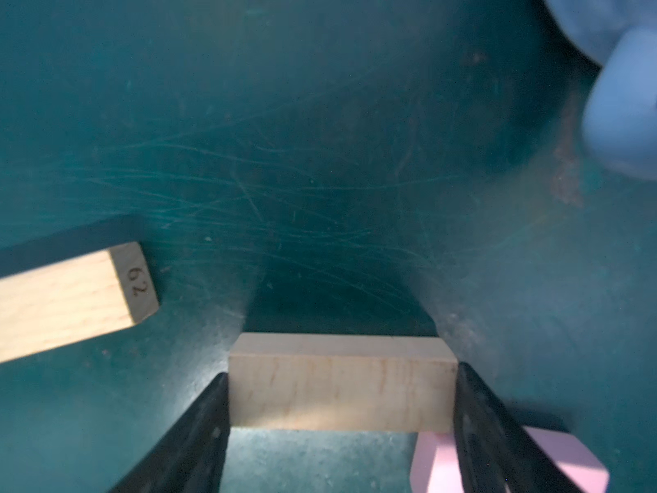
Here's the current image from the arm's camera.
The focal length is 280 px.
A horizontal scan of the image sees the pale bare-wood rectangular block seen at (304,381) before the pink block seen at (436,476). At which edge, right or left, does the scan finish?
right
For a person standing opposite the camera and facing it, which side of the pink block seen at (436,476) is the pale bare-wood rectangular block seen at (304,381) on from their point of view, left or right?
right
